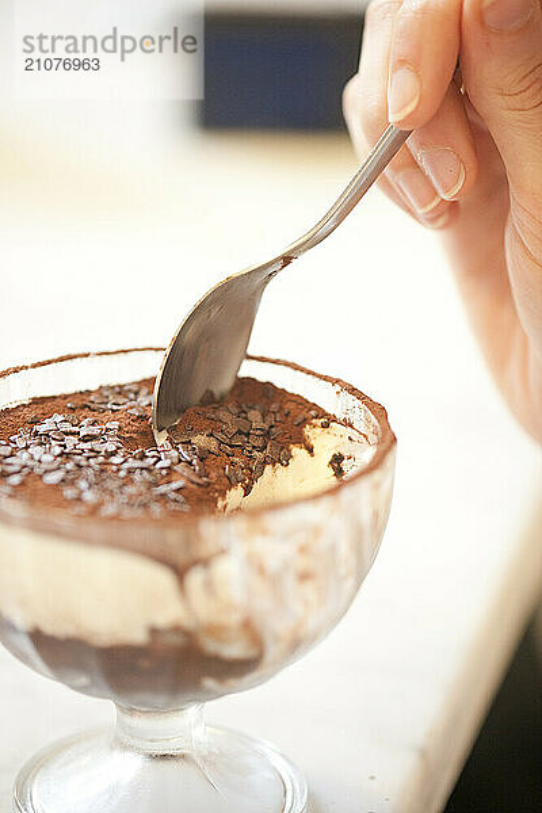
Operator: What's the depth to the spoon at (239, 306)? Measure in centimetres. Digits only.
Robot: 41.2
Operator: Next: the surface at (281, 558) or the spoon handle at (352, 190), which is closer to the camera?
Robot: surface at (281, 558)
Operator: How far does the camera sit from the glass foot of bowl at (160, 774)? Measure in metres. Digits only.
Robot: 0.376
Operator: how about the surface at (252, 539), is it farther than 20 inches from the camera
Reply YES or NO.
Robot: NO
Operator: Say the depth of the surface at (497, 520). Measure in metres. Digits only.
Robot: 0.498
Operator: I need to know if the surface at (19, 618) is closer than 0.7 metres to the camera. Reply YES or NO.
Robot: YES
